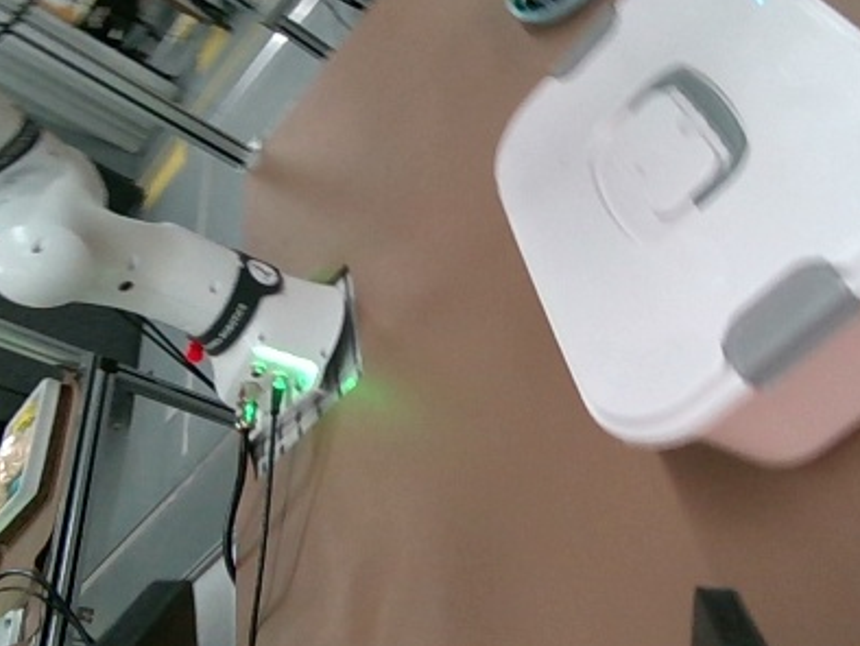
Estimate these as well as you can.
Question: To point the jaws dead-on at the box @ x=741, y=184, how much should they move horizontally and vertically in the gripper's frame?
Answer: Right: 14.2 cm, up: 8.7 cm

Question: Tell me the distance from the viewpoint to the box @ x=741, y=184.
Answer: 46.3 cm

